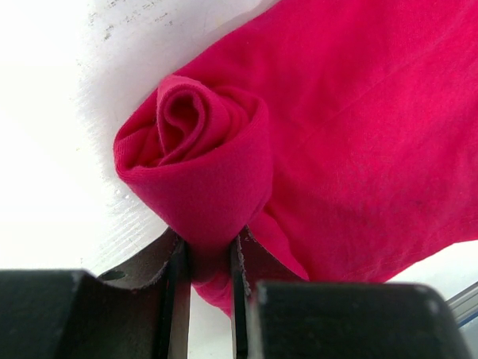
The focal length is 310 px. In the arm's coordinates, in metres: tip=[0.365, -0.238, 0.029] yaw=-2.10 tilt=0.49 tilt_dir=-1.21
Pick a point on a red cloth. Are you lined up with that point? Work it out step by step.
Red cloth: pixel (324, 128)
Where the gripper would land: (206, 202)
Offset right in the picture ~ 0.063 m
Offset up in the picture ~ 0.035 m
Picture right, in the arm's axes = (cos(yaw), sin(yaw)) = (cos(-2.10), sin(-2.10)) = (-0.505, -0.863)
Picture up, in the arm's axes = (-sin(yaw), cos(yaw)) = (0.863, -0.505)
Move = offset right * picture right + offset up * picture up = 0.063 * (-0.505, -0.863) + 0.035 * (0.863, -0.505) = (-0.002, -0.072) m
New position = tip + move = (0.365, -0.238) + (-0.002, -0.072) = (0.363, -0.310) m
Length of the move = sqrt((-0.002)**2 + (-0.072)**2) = 0.072 m
Lined up (within 0.02 m)? 0.072 >= 0.02, so no
